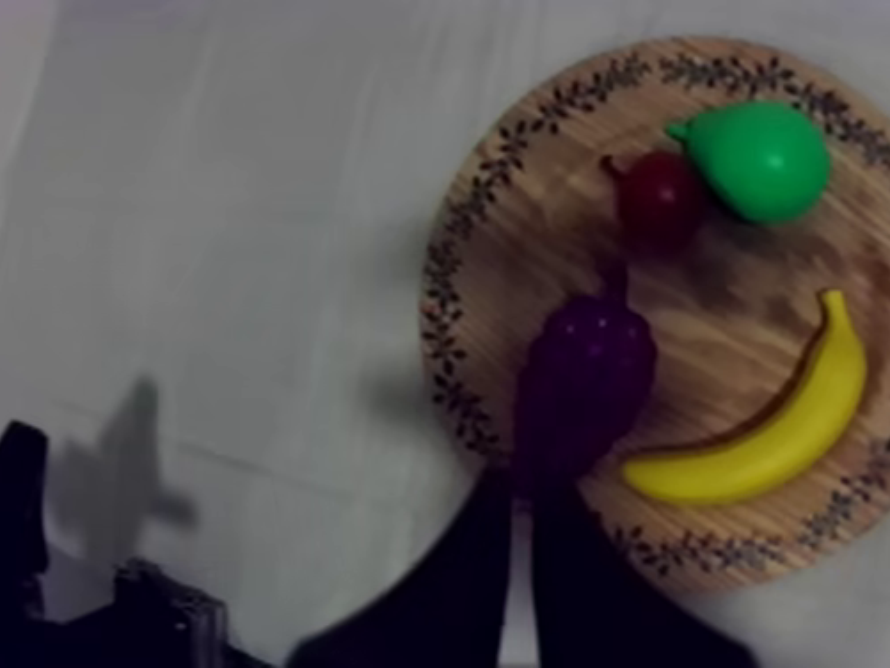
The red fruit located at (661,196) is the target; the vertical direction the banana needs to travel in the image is up.
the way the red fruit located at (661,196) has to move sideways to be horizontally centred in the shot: left.
